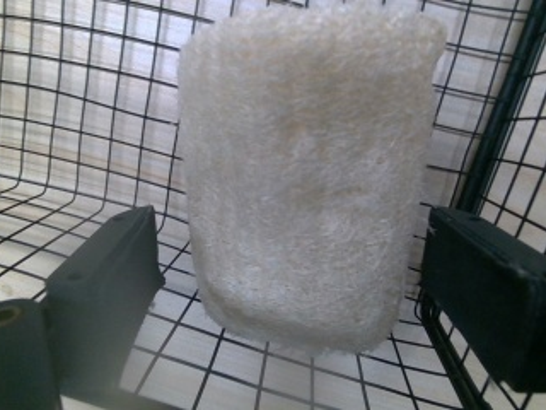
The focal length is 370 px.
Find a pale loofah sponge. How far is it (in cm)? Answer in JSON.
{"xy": [306, 94], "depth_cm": 7.2}
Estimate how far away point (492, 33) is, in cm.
11.9
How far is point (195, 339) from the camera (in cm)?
16.4
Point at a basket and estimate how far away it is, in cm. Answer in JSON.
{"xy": [38, 123], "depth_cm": 15.4}
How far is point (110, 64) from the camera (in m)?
0.143
